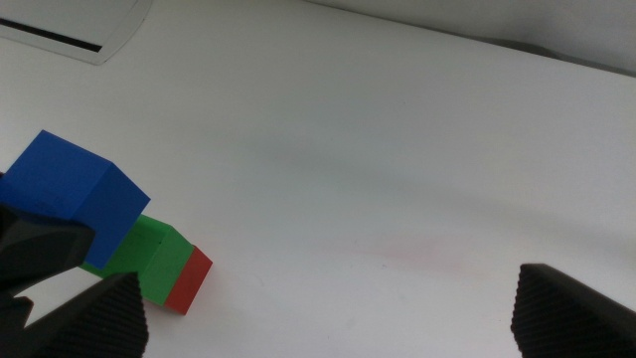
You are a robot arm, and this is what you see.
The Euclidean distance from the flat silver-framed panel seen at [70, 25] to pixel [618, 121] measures 63 cm.
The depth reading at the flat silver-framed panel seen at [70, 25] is 56 cm.
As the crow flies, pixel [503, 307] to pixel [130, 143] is 39 cm.
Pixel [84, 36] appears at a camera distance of 55 cm.
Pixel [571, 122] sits 44 cm from the camera.
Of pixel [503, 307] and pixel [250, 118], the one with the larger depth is pixel [250, 118].
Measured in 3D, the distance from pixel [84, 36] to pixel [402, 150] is 41 cm.
